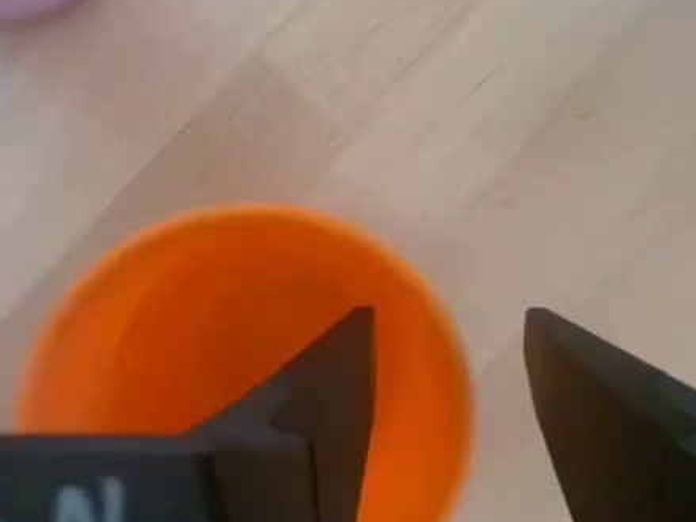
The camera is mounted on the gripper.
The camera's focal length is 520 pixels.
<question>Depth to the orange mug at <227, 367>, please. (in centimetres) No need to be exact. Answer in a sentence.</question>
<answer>Looking through the camera, the orange mug at <227, 367> is about 18 cm away.</answer>
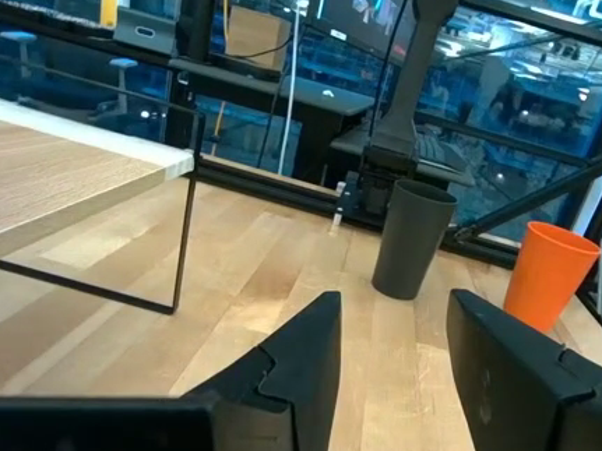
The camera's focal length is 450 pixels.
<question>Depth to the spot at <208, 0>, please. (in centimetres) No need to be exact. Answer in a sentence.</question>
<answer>Looking through the camera, the spot at <208, 0> is about 125 cm away.</answer>
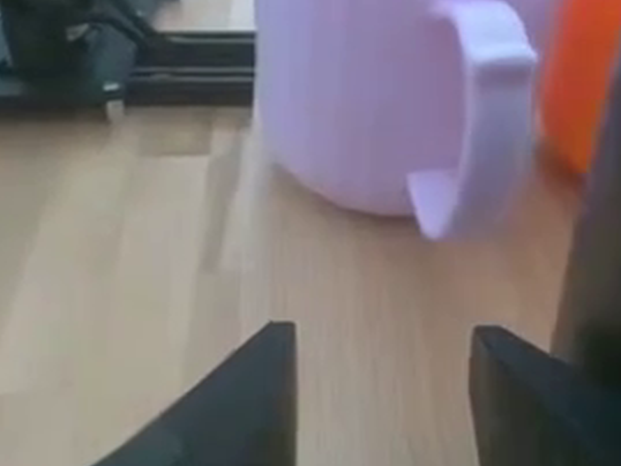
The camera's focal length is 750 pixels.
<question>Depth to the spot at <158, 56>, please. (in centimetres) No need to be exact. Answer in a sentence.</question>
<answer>Looking through the camera, the spot at <158, 56> is about 55 cm away.</answer>
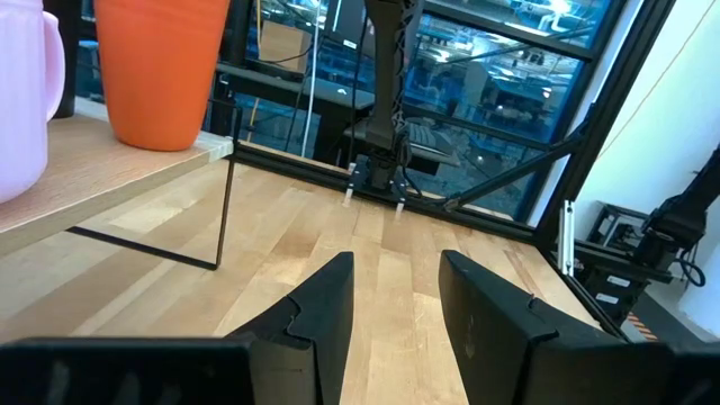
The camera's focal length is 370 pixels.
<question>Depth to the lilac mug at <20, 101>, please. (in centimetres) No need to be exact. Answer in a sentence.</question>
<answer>Looking through the camera, the lilac mug at <20, 101> is about 14 cm away.</answer>
